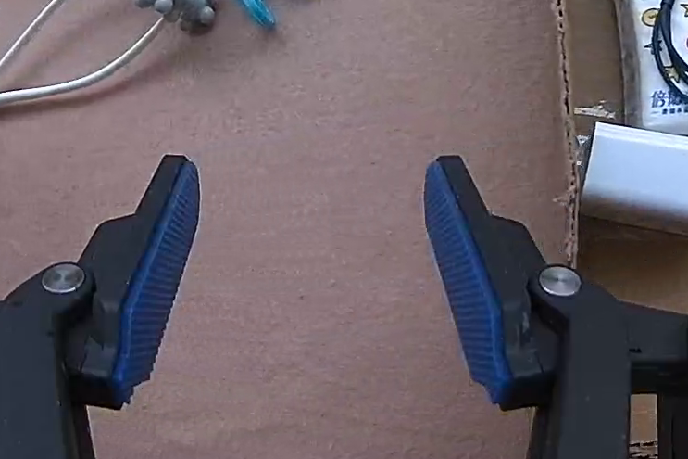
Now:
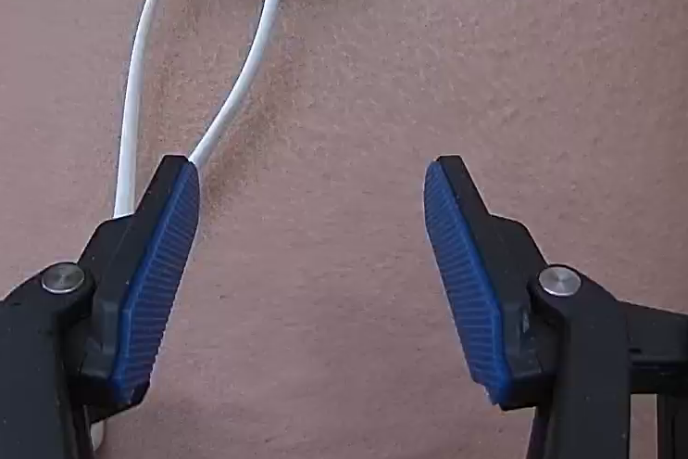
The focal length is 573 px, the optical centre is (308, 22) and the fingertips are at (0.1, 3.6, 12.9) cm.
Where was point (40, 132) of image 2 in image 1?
out of view
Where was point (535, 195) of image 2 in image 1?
[360, 236]
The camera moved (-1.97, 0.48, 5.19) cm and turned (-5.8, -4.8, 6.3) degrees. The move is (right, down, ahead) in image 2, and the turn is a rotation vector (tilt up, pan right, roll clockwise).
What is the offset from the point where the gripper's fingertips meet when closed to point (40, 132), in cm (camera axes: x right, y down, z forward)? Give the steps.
Match in image 1: out of view, so can't triangulate
Depth by eye ≈ 22.4 cm
Right of the camera ≈ -11.5 cm
Down from the camera ≈ 4.7 cm
Offset = (right, down, depth) − fingertips = (-11.5, 4.7, 22.4) − (0.1, 3.6, 12.9) = (-11.6, 1.1, 9.5) cm
If I closed now, would that point be between the fingertips? no
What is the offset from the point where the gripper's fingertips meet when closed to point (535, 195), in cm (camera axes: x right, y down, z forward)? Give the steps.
Match in image 1: (360, 236)
Lens distortion: too large to triangulate
Depth by eye ≈ 13.6 cm
Right of the camera ≈ 5.9 cm
Down from the camera ≈ 4.5 cm
Offset = (right, down, depth) − fingertips = (5.9, 4.5, 13.6) − (0.1, 3.6, 12.9) = (5.8, 0.9, 0.7) cm
If I closed now, would that point be between the fingertips? no
